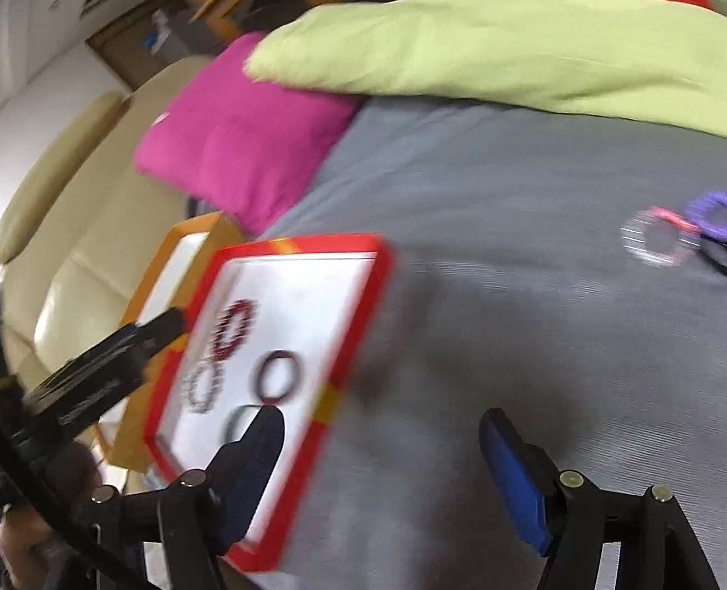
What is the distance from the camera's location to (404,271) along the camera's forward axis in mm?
261

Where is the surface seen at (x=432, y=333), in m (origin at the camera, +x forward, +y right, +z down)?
(0.218, 0.046, 0.025)

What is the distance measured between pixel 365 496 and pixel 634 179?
0.303 m

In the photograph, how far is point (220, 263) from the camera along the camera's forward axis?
1.362ft

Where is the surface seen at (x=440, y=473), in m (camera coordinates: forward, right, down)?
(0.165, 0.042, 0.098)

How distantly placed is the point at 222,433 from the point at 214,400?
0.044 meters

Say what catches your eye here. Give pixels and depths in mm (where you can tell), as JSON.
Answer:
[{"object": "grey blanket", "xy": [483, 318], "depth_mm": 206}, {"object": "red box", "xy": [367, 283], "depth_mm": 240}, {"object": "pink-white bracelet", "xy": [657, 241]}]

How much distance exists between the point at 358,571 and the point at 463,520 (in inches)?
2.88

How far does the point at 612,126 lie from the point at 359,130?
31.5 cm

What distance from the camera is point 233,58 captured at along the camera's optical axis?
47.2cm

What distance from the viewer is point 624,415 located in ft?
0.419

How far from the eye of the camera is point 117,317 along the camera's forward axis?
495mm

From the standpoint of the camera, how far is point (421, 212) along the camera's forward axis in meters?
0.290

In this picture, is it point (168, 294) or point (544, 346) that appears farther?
point (168, 294)

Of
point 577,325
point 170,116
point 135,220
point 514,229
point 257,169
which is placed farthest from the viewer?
point 135,220

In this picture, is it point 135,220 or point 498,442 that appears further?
point 135,220

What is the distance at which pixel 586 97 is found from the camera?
0.799 ft

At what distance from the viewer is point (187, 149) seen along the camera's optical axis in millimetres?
437
